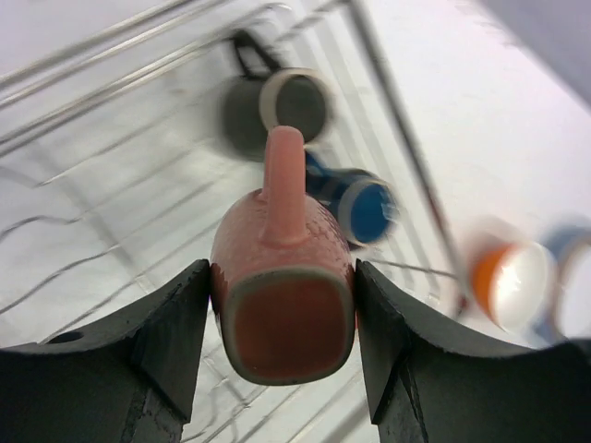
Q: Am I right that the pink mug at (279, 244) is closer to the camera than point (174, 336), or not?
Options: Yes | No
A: No
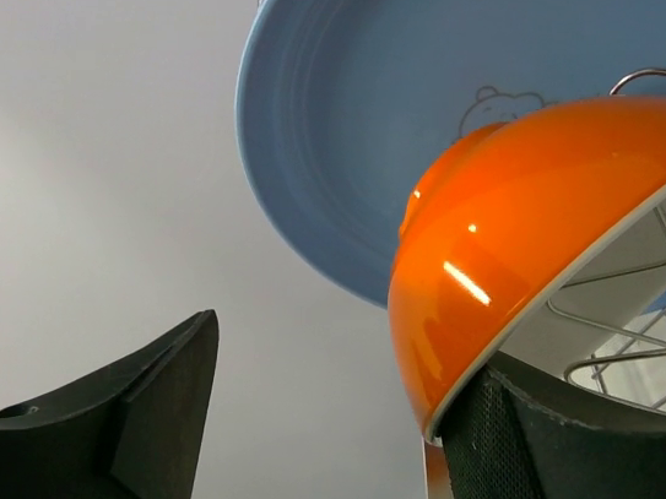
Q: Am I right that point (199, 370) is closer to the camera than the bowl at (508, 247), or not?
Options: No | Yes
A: No
